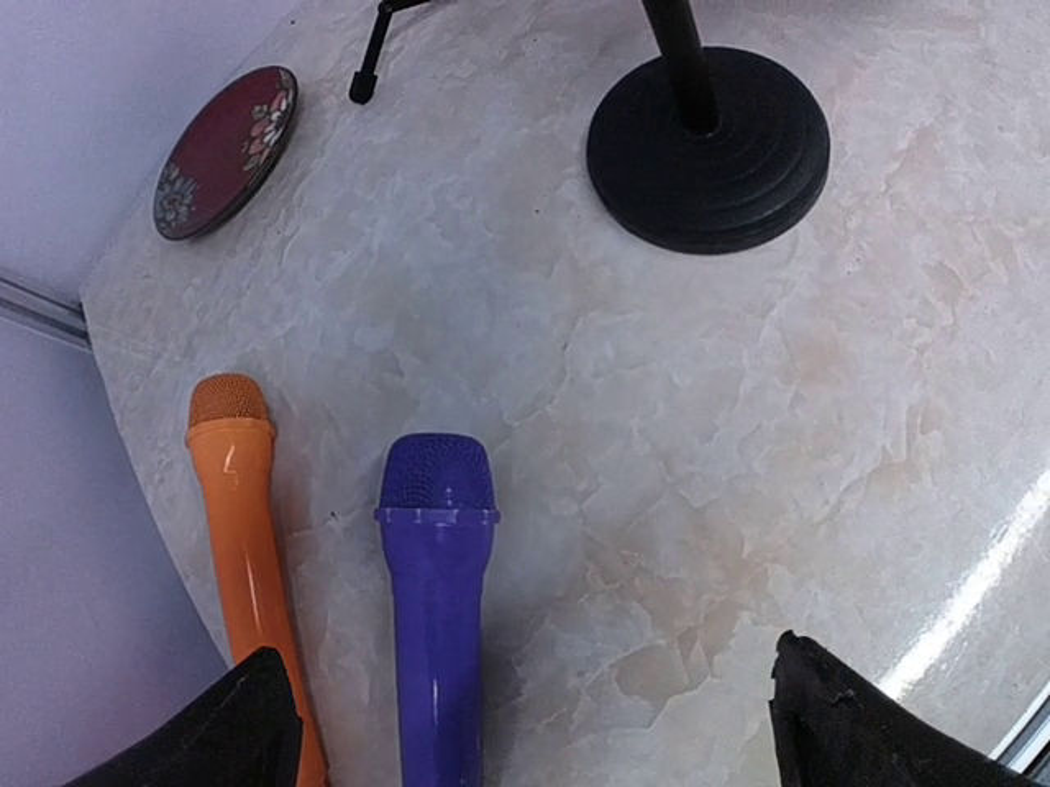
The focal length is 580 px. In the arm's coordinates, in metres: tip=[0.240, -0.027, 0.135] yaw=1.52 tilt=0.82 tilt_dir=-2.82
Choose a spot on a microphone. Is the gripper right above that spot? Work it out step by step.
Microphone: at (435, 515)
Going straight down, the gripper lands at: (653, 613)
Offset right in the picture ≈ -0.068 m
Offset up in the picture ≈ 0.040 m
Picture right, in the arm's axes = (cos(yaw), sin(yaw)) = (cos(1.52), sin(1.52)) = (0.051, 0.999)
Picture up, in the arm's axes = (-sin(yaw), cos(yaw)) = (-0.999, 0.051)
Move = offset right × picture right + offset up × picture up = -0.068 × (0.051, 0.999) + 0.040 × (-0.999, 0.051) = (-0.043, -0.066) m
Goal = tip + move = (0.240, -0.027) + (-0.043, -0.066) = (0.197, -0.093) m
Length of the move = √((-0.043)² + (-0.066)²) = 0.079 m
Lined up (within 0.02 m)? 0.079 ≥ 0.02, so no
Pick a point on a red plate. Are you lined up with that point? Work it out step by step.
Red plate: at (227, 151)
Going straight down, the gripper lands at: (653, 613)
Offset right in the picture ≈ -0.291 m
Offset up in the picture ≈ 0.321 m
Picture right, in the arm's axes = (cos(yaw), sin(yaw)) = (cos(1.52), sin(1.52)) = (0.051, 0.999)
Picture up, in the arm's axes = (-sin(yaw), cos(yaw)) = (-0.999, 0.051)
Move = offset right × picture right + offset up × picture up = -0.291 × (0.051, 0.999) + 0.321 × (-0.999, 0.051) = (-0.336, -0.274) m
Goal = tip + move = (0.240, -0.027) + (-0.336, -0.274) = (-0.096, -0.301) m
Length of the move = √((-0.336)² + (-0.274)²) = 0.434 m
Lined up (within 0.02 m)? 0.434 ≥ 0.02, so no
